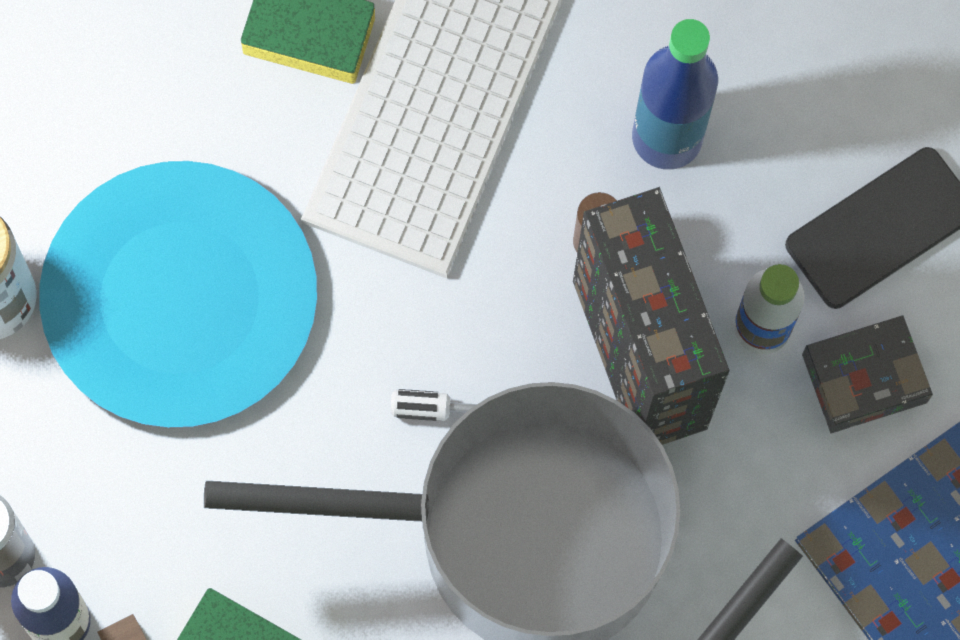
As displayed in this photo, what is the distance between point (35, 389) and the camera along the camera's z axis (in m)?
2.478

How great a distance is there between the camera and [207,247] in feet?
8.232

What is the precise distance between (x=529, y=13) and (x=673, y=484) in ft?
1.478

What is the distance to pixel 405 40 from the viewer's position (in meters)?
2.547

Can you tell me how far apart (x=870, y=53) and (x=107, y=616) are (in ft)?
2.601

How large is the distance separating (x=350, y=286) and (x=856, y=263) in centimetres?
41.9

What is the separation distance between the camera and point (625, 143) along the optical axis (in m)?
2.543

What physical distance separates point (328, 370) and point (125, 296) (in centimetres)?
17.8

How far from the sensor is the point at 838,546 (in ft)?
8.005

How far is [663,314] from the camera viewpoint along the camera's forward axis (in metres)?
2.303

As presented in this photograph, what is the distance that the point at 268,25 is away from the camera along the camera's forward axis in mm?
2532

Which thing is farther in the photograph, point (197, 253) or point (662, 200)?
point (197, 253)

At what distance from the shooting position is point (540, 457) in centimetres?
246.6

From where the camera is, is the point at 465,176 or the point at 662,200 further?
the point at 465,176

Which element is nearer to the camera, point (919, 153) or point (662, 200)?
point (662, 200)

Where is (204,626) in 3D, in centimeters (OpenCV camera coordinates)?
(-21.7, 24.1, 239.1)

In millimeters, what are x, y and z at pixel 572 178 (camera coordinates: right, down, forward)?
(77, -118, 2534)
